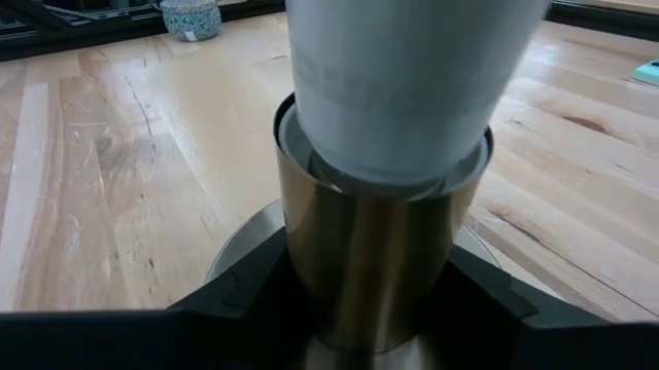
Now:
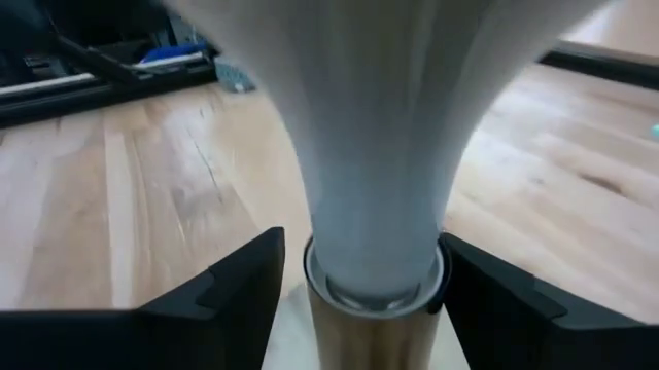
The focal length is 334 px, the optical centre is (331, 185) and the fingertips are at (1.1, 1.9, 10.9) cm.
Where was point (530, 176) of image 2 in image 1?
[508, 118]
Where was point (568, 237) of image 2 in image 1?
[550, 177]
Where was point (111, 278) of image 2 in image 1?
[0, 235]
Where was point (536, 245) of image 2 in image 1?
[515, 186]
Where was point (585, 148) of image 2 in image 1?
[567, 91]
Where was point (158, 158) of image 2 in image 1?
[85, 108]
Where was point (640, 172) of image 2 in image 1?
[625, 111]
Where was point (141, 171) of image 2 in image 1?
[63, 121]
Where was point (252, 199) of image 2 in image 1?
[194, 150]
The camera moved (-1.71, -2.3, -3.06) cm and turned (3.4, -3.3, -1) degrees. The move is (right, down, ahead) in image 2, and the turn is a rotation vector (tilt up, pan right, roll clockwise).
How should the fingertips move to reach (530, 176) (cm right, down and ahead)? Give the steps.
In image 1: (508, 118)
Lens distortion: small
Without the rotation = (508, 118) rotated by (-3.4, 3.3, 1) degrees = (533, 140)
Disparity in y = 140 − 176 = -36 px
Pixels from centre = 140 − 185 = -45 px
Depth = (focal length × move down − pixels from centre × move ahead) ÷ disparity = (334 × (-2.3) − (-45) × (-3.06)) ÷ (-36) = (-768.2 − 137.7) ÷ (-36) = -905.9 ÷ (-36) = 25.2 cm
Right of the camera ≈ 15.2 cm
Down from the camera ≈ -0.7 cm
From the fingertips = (right, down, depth) − fingertips = (15.2, -0.7, 25.2) − (1.1, 1.9, 10.9) = (14.1, -2.6, 14.3) cm
Between the fingers? no
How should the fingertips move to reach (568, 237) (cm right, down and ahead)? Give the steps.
In image 1: (550, 177)
Lens distortion: small
Without the rotation = (550, 177) rotated by (-3.4, 3.3, 1) degrees = (579, 201)
Disparity in y = 201 − 237 = -36 px
Pixels from centre = 201 − 185 = 16 px
Depth = (focal length × move down − pixels from centre × move ahead) ÷ disparity = (334 × (-2.3) − 16 × (-3.06)) ÷ (-36) = (-768.2 − (-48.96)) ÷ (-36) = -719.24 ÷ (-36) = 20.0 cm
Right of the camera ≈ 14.4 cm
Down from the camera ≈ 3.2 cm
From the fingertips = (right, down, depth) − fingertips = (14.4, 3.2, 20.0) − (1.1, 1.9, 10.9) = (13.3, 1.3, 9.1) cm
Between the fingers? no
